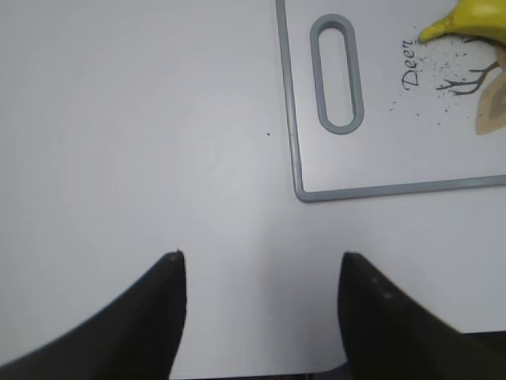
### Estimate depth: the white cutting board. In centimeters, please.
34.2

